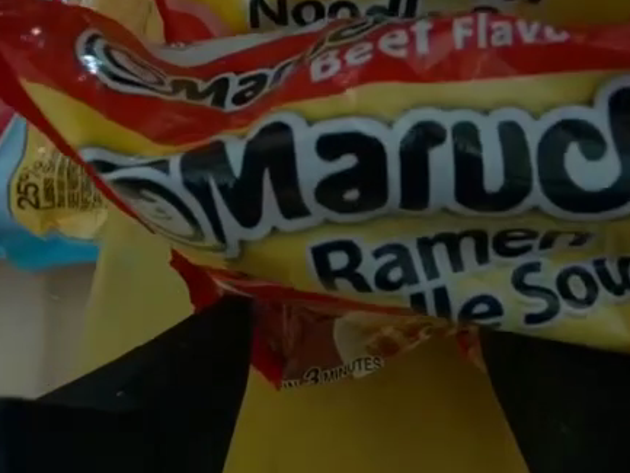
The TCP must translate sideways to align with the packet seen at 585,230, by 2.3 centimetres right.
